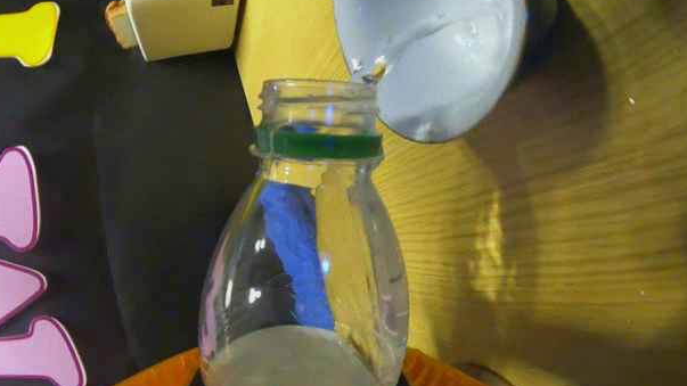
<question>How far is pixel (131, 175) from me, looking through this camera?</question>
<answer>About 42.7 cm.</answer>
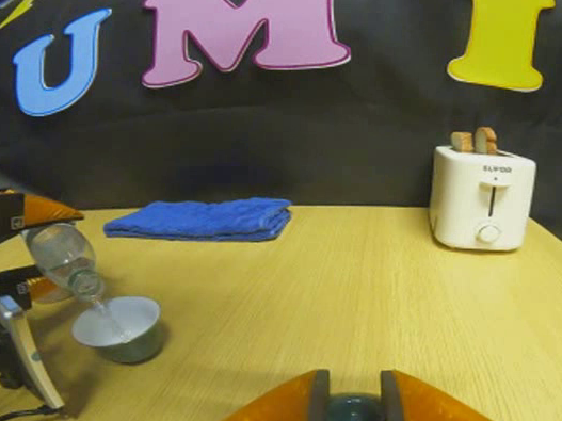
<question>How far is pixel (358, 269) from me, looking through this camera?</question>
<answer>About 40.4 cm.</answer>
